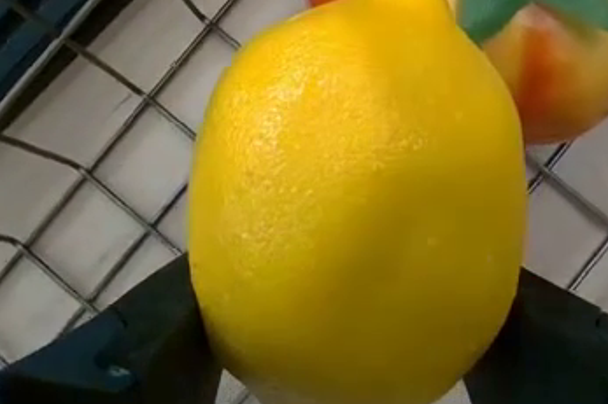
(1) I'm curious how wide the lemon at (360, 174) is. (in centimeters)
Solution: Approximately 4.8 cm.
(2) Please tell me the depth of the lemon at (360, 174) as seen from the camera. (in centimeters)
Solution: Approximately 6.6 cm.
